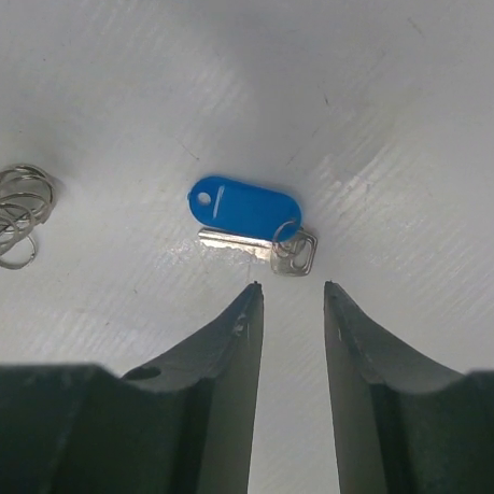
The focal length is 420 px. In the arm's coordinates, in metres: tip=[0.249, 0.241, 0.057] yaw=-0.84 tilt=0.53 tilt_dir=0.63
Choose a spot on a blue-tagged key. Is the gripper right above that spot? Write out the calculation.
Blue-tagged key: at (228, 206)
Where the gripper would land: (287, 245)
Error right in the image ~ -0.024 m
Error up in the image ~ 0.019 m
Image right, in the arm's axes = (cos(yaw), sin(yaw)) = (cos(-0.84), sin(-0.84)) = (0.667, -0.745)
Image up, in the arm's axes = (-sin(yaw), cos(yaw)) = (0.745, 0.667)
Move = error right * image right + error up * image up = -0.024 * (0.667, -0.745) + 0.019 * (0.745, 0.667) = (-0.002, 0.031) m
Goal = tip + move = (0.249, 0.241) + (-0.002, 0.031) = (0.247, 0.272) m
Distance to move = sqrt((-0.002)**2 + 0.031**2) = 0.031 m
Lined up (within 0.02 m)? 0.031 >= 0.02, so no
